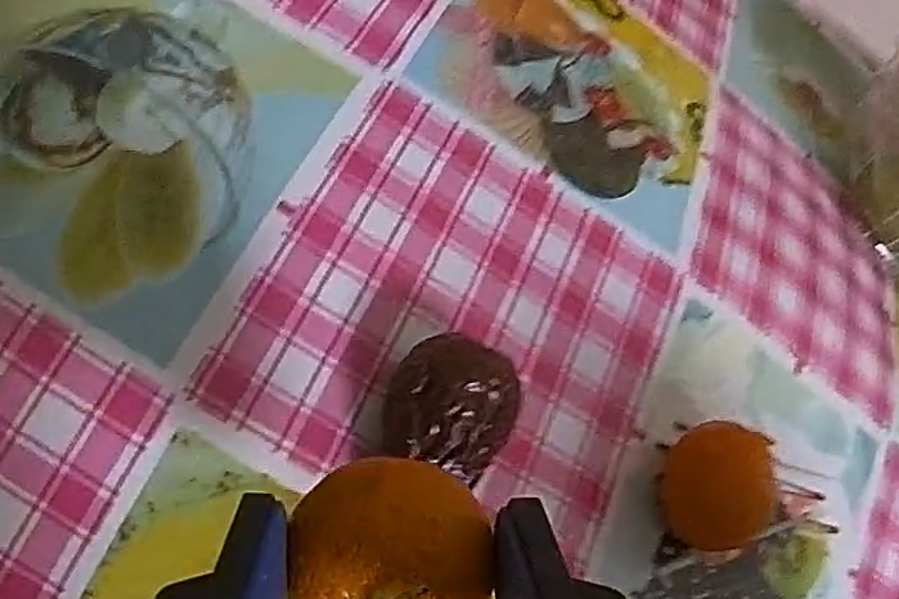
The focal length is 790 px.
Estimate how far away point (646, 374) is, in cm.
24.5
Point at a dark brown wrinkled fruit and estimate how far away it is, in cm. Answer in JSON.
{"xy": [454, 400], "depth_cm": 18.6}
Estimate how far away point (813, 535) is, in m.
0.250
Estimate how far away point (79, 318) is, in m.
0.186
